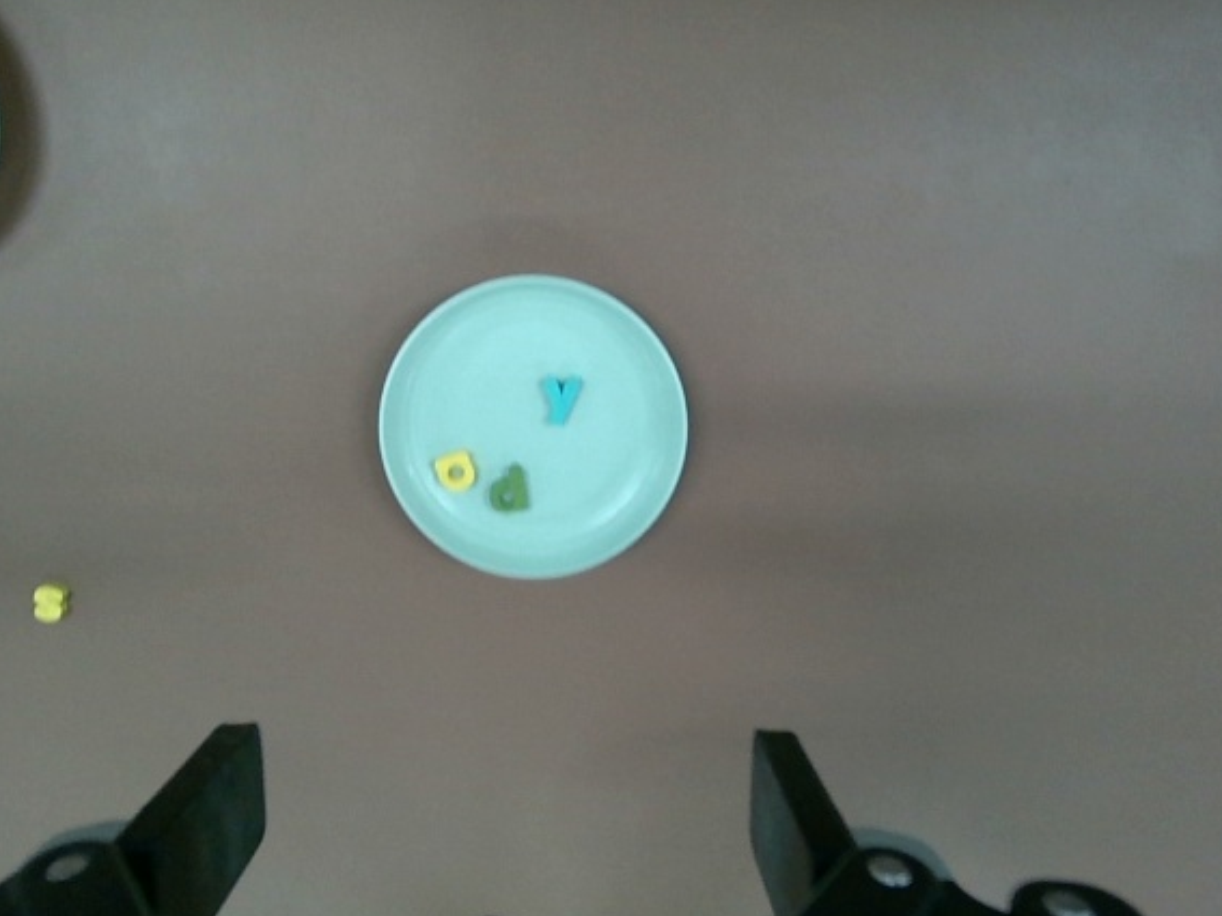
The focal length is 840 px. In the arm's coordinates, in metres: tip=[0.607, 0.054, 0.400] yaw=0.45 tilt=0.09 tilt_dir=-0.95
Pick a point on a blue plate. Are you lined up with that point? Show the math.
Blue plate: pixel (533, 421)
Spot straight below the gripper: (538, 412)
Gap right in the picture ≈ -0.003 m
Gap up in the picture ≈ -0.006 m
Picture right, in the arm's axes = (cos(yaw), sin(yaw)) = (cos(0.45), sin(0.45)) = (0.900, 0.435)
Picture up, in the arm's axes = (-sin(yaw), cos(yaw)) = (-0.435, 0.900)
Move = gap right × picture right + gap up × picture up = -0.003 × (0.900, 0.435) + (-0.006) × (-0.435, 0.900) = (0.000, -0.007) m
Goal = tip + move = (0.607, 0.054) + (0.000, -0.007) = (0.607, 0.047) m
Distance to move = √(0.000² + (-0.007)²) = 0.007 m
Lined up (within 0.02 m)? 0.007 < 0.02, so yes
